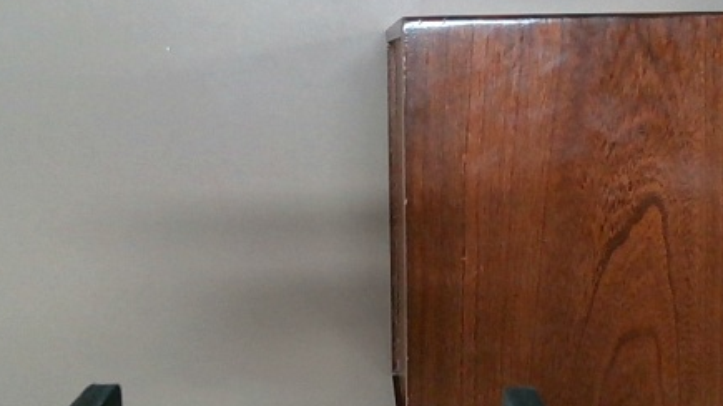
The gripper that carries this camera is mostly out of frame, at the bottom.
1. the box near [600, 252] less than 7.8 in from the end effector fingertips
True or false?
false
